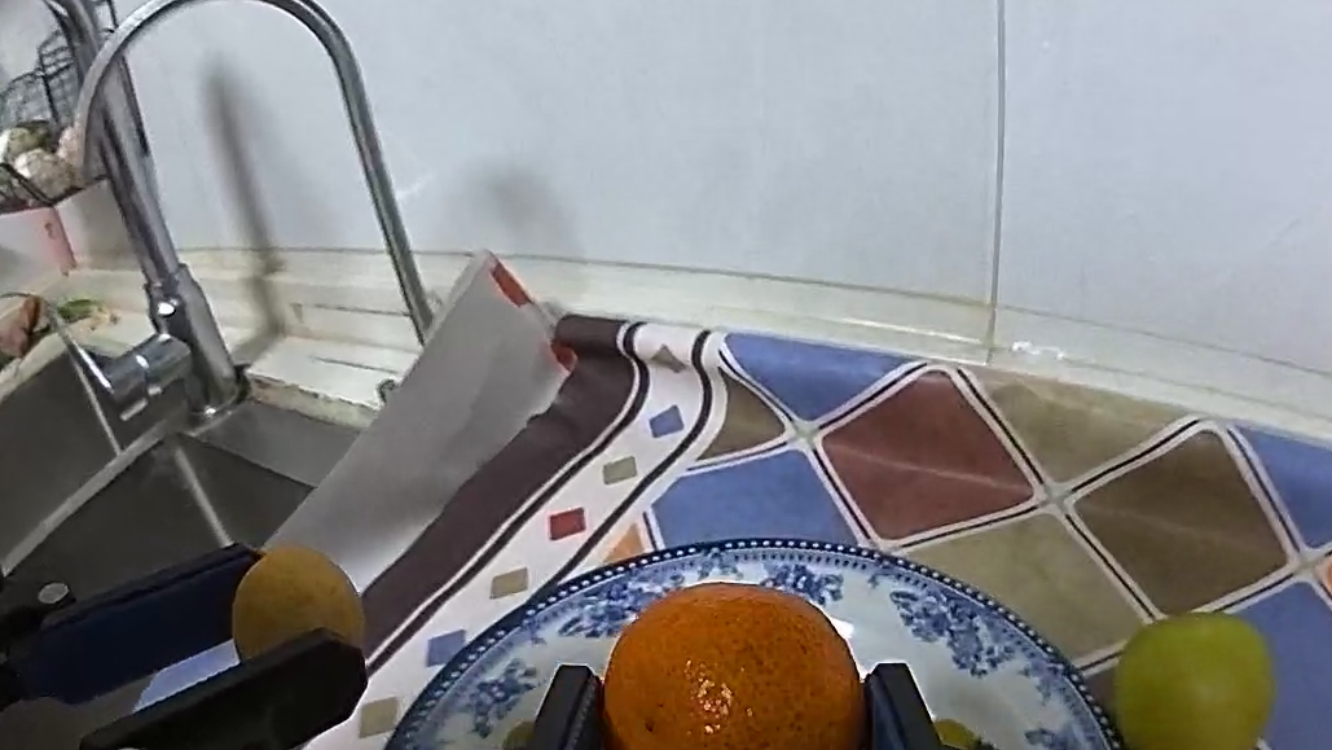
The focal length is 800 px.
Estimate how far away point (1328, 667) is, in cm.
21.4
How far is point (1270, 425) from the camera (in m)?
0.26
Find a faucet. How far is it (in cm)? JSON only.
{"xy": [176, 354], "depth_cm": 43.5}
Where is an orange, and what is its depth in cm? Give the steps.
Pixel: (730, 687)
Opposite edges: (602, 712), (862, 724)
Apparent size = √((862 - 602)² + (724 - 712)²) = 260 px
Physical size ≈ 3.7 cm
Depth = focal length × physical size / apparent size = 800 × 3.7 / 260 = 11.4 cm
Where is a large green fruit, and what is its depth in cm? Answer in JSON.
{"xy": [1190, 675], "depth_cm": 18.1}
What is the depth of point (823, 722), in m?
0.10
